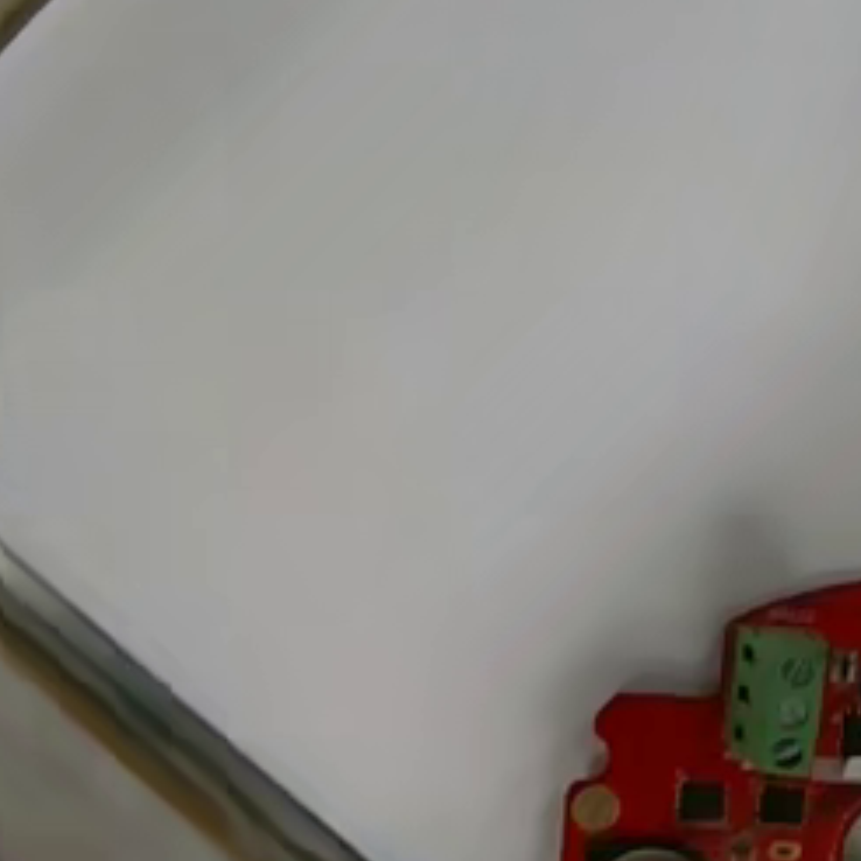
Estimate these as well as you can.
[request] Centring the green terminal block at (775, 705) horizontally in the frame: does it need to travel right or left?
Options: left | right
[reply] left
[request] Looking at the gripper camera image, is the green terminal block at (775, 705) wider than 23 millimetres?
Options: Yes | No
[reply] No
